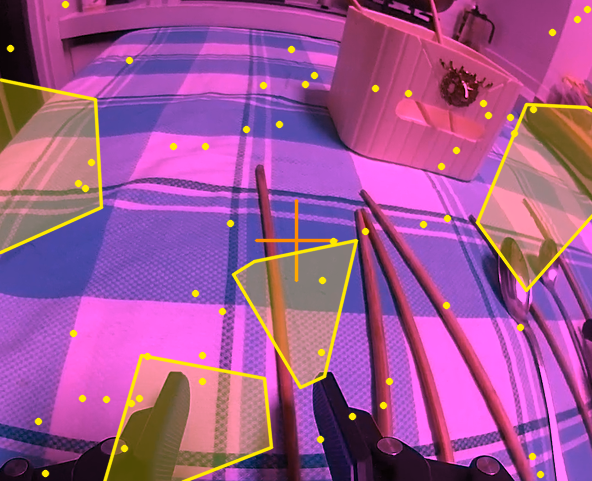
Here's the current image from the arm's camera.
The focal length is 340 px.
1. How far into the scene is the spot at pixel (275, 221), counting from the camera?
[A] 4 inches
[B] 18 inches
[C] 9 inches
C
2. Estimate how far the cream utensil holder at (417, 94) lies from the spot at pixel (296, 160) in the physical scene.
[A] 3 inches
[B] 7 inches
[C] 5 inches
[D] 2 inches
C
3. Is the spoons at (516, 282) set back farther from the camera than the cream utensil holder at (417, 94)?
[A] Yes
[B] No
B
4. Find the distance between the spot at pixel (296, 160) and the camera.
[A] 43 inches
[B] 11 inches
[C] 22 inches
B
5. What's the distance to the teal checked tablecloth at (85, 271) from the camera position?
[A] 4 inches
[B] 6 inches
B
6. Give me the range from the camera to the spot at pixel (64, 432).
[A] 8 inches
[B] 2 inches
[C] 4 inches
C
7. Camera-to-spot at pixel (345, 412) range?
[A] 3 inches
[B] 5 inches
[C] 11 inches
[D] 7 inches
A
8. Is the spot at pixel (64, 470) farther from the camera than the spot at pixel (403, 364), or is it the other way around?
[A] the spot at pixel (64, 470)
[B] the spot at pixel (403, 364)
B
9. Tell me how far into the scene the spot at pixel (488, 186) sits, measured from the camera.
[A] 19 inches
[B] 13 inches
B
